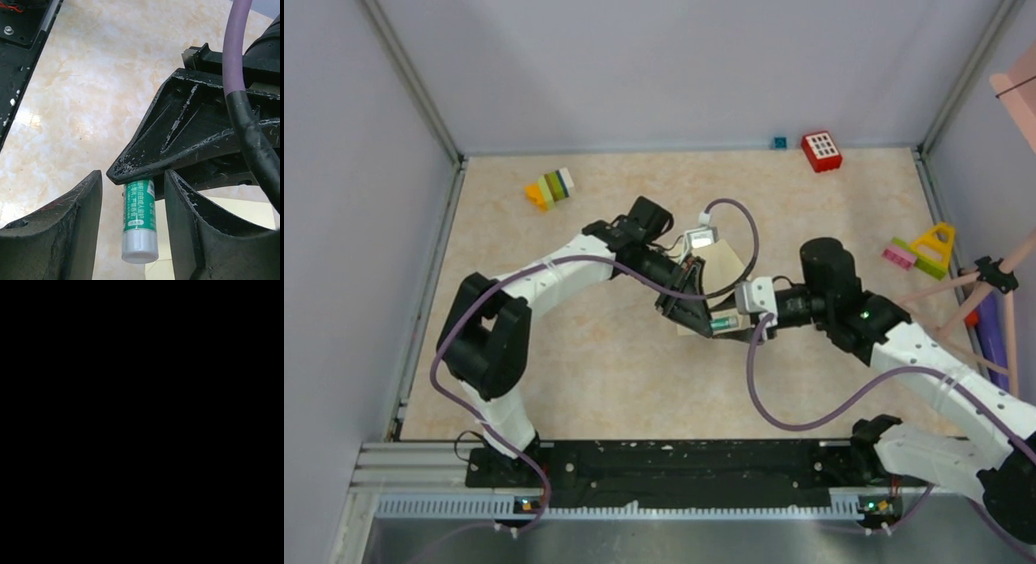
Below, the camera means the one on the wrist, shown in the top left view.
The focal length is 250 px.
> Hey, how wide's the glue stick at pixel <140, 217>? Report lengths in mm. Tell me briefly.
The glue stick at pixel <140, 217>: about 18 millimeters.
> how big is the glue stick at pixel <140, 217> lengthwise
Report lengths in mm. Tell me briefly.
45 millimeters, roughly.
